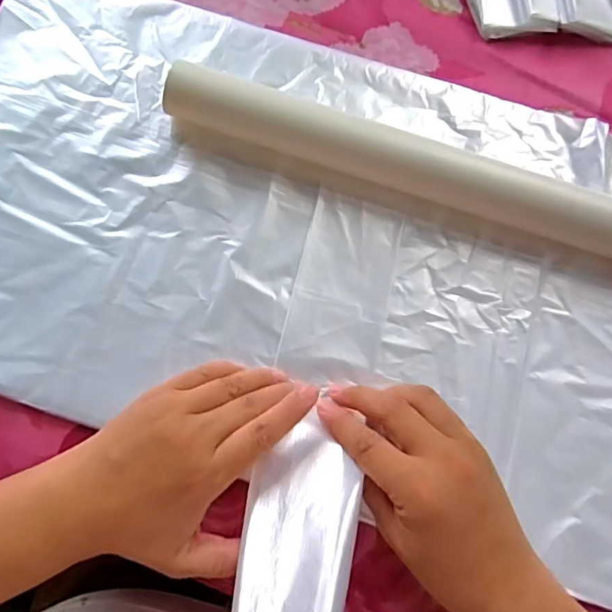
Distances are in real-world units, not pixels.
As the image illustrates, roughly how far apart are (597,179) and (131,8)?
1.211 ft

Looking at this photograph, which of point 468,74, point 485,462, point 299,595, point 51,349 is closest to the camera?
point 299,595

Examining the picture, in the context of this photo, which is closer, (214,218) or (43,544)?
(43,544)

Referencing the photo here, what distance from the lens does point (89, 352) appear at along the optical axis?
1.069 feet

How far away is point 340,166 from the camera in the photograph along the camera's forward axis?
0.351m

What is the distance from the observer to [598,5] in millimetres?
385

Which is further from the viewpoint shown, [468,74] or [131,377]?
[468,74]

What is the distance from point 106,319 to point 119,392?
0.046 meters

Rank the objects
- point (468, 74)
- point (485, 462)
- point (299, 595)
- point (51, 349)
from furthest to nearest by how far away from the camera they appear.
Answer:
point (468, 74)
point (51, 349)
point (485, 462)
point (299, 595)

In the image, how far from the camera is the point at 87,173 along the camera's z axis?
0.338 metres

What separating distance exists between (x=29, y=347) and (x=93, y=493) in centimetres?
10.8

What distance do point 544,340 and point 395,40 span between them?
0.247m

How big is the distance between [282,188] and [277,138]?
0.120ft

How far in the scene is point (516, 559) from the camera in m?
0.287

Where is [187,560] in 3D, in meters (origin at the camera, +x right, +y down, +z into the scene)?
(-0.062, 0.125, 0.284)

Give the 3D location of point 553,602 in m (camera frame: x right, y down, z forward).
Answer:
(0.117, 0.137, 0.281)

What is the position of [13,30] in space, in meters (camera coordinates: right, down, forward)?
(-0.224, -0.211, 0.343)

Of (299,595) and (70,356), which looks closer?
(299,595)

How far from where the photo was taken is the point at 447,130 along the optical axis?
1.198 ft

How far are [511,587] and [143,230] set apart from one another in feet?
0.935

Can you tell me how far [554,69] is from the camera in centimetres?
38.6

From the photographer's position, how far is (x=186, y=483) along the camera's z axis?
27.5 centimetres

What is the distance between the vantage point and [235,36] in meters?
0.359
